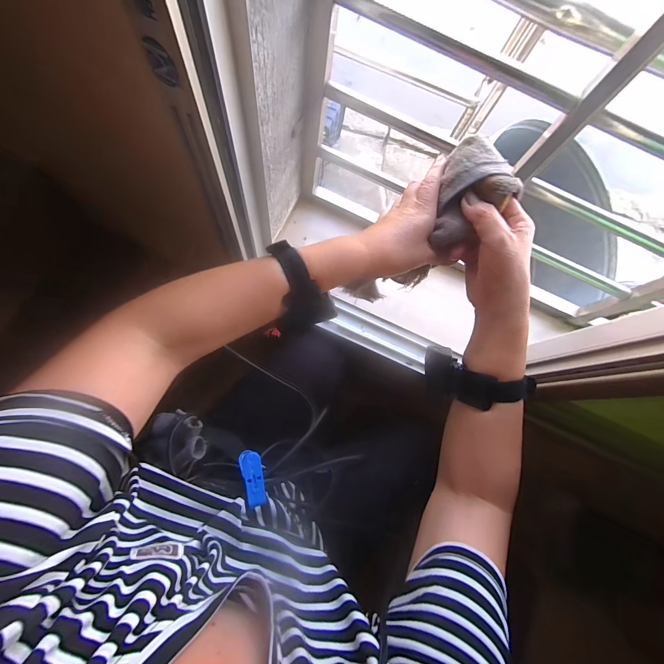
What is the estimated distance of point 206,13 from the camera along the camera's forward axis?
0.658 feet

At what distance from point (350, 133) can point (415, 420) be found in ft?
7.650

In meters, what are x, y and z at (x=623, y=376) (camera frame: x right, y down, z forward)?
(0.293, 0.045, 0.311)

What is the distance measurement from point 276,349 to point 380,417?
0.703 ft

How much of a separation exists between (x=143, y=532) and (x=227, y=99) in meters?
0.362

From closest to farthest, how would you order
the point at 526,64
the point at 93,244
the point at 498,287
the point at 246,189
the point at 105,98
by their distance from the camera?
the point at 498,287 < the point at 246,189 < the point at 105,98 < the point at 93,244 < the point at 526,64

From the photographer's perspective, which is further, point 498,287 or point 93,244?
point 93,244

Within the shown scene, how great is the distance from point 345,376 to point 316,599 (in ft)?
1.028

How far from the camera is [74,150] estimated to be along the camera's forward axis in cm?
48.0

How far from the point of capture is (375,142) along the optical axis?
230.5cm

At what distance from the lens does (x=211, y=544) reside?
25.8cm

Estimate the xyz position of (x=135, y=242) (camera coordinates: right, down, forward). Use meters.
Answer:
(-0.392, -0.178, 0.617)

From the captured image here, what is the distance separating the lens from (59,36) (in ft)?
1.372

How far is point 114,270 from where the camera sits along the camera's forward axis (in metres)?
0.608

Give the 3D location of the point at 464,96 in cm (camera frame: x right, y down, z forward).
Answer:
(37.4, -66.6, 87.4)

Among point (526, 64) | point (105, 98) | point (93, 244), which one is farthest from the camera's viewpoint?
point (526, 64)

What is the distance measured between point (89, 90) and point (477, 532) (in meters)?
0.773

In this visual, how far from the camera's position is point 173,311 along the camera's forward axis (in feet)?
0.811

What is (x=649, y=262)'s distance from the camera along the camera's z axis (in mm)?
1429

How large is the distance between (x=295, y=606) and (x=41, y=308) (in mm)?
601

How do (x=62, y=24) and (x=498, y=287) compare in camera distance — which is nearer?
(x=498, y=287)

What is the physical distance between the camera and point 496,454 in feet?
1.044
